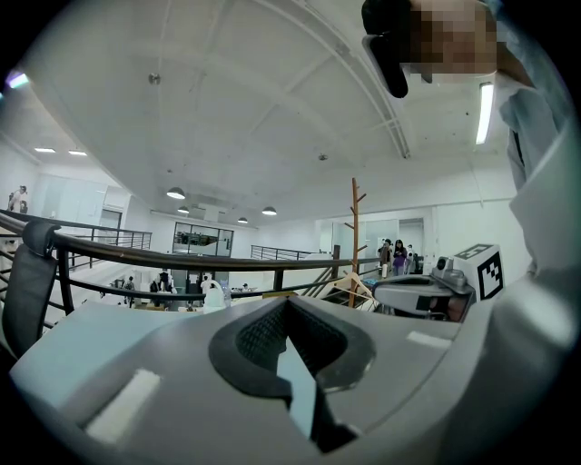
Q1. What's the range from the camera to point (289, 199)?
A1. 5.66 m

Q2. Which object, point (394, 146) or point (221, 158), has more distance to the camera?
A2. point (221, 158)

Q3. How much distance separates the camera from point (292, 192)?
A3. 5.58 m

